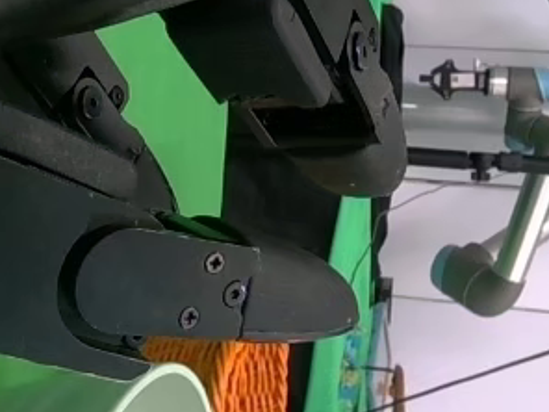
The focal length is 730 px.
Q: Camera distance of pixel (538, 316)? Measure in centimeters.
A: Depth: 225.5 cm.
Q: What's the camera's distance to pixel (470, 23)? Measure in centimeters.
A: Somewhere near 213.4 cm.
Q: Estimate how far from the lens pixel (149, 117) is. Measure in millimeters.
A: Roughly 463 mm from the viewpoint.
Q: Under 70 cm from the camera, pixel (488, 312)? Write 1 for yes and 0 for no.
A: 0
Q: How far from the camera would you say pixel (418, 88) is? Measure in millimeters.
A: 1865 mm, roughly.
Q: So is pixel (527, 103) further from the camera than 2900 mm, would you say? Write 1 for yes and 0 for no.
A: 0
